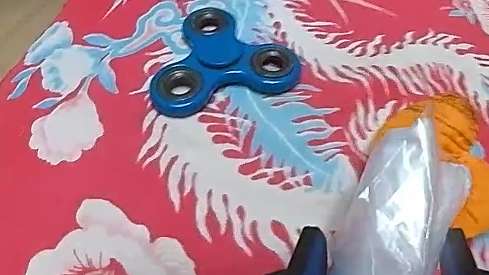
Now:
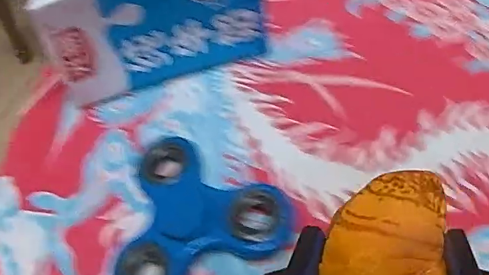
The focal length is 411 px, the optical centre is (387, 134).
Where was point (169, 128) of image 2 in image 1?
[213, 4]
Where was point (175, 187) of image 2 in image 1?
[214, 37]
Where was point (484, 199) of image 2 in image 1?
[443, 92]
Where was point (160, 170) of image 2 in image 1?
[202, 27]
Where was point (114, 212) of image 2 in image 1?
[157, 51]
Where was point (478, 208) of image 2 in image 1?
[437, 95]
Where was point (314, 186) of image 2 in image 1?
[317, 58]
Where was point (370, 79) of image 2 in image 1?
[371, 3]
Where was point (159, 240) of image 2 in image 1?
[195, 66]
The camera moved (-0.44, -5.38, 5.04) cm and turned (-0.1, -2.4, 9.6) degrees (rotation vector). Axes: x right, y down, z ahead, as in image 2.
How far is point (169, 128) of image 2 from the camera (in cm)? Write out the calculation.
Match in image 1: (213, 4)
Lens distortion: too large to triangulate
Depth ≈ 16.3 cm
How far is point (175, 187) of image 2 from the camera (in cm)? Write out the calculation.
Match in image 1: (214, 37)
Lens distortion: too large to triangulate
Depth ≈ 13.8 cm
